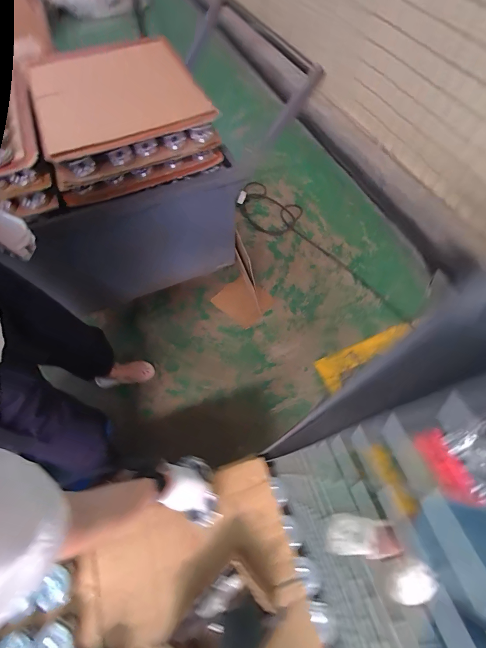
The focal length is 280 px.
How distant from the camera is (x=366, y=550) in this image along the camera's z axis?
915mm

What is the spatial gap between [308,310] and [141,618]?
122.4 cm

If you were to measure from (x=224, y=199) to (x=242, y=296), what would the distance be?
552 mm

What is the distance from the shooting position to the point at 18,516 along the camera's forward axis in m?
0.218

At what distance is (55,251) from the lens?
3.123 ft

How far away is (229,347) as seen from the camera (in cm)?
132.5

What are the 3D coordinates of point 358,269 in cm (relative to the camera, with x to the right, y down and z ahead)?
(64.2, -30.0, 153.2)

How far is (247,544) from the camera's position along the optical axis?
27.33 inches

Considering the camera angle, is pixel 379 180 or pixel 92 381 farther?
pixel 379 180

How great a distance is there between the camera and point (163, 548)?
676mm

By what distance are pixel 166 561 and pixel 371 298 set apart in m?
1.368

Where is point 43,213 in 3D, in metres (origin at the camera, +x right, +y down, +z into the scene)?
(-0.565, -0.311, 0.781)

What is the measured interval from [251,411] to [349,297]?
79.6 cm

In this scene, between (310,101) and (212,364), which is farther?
(310,101)

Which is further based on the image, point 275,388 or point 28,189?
point 275,388

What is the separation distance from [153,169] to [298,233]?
101.9cm

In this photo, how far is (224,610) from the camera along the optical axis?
608mm

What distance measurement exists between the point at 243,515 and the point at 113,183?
3.323ft

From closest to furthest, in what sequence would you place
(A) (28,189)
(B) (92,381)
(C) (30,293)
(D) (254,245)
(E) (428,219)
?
(C) (30,293), (A) (28,189), (B) (92,381), (D) (254,245), (E) (428,219)

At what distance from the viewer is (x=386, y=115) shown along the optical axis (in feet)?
5.943

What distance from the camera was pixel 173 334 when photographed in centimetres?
132.0

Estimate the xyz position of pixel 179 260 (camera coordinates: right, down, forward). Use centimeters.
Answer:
(-25.5, -25.4, 110.8)

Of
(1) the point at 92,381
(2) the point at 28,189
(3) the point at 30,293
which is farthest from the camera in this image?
(1) the point at 92,381
